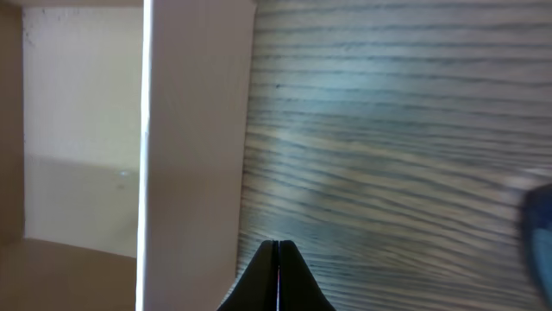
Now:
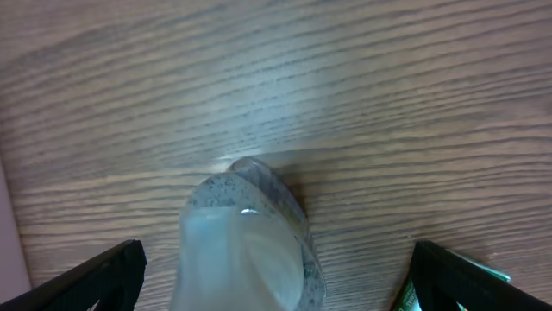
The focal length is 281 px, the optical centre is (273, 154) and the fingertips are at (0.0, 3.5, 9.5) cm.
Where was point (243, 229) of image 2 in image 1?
out of view
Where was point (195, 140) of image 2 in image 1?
[498, 134]
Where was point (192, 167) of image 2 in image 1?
[478, 168]
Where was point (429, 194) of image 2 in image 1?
out of view
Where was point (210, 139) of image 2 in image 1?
[522, 139]
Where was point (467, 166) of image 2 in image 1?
out of view
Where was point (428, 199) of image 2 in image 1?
out of view
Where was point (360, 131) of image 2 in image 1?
out of view
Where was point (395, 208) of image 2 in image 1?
out of view
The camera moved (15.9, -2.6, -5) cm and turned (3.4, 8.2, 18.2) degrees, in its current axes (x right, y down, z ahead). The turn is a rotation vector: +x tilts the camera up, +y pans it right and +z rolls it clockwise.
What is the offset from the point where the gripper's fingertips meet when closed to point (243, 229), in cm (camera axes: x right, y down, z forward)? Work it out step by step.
Same point in image 1: out of view, so can't triangulate
Depth by eye ≈ 12.3 cm
Right of the camera = (x − centre x) × depth / focal length = (243 − 273) × 12.3 / 281 = -1.3 cm
Down from the camera = (y − centre y) × depth / focal length = (229 − 154) × 12.3 / 281 = 3.3 cm
From the fingertips = (right, down, depth) − fingertips = (-1.3, 3.3, 12.3) − (0.0, 3.5, 9.5) = (-1.3, -0.2, 2.8) cm
Between the fingers? no
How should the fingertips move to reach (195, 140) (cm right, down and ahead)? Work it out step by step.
Same point in image 1: (498, 134)
Lens distortion: small
Corrected for the turn = (498, 134) rotated by (-3.4, -8.2, -18.2) degrees = (425, 95)
Disparity in x = 425 − 195 = 230 px
Pixels from centre = 425 − 273 = 152 px
Depth = (focal length × move right − pixels from centre × move ahead) / disparity = (281 × 15.9 − 152 × (-5)) / 230 = (4467.9 − (-760)) / 230 = 5227.9 / 230 = 22.7 cm
Right of the camera = (x − centre x) × depth / focal length = (195 − 273) × 22.7 / 281 = -6.3 cm
Down from the camera = (y − centre y) × depth / focal length = (140 − 154) × 22.7 / 281 = -1.1 cm
From the fingertips = (right, down, depth) − fingertips = (-6.3, -1.1, 22.7) − (0.0, 3.5, 9.5) = (-6.3, -4.6, 13.2) cm
Between the fingers? no
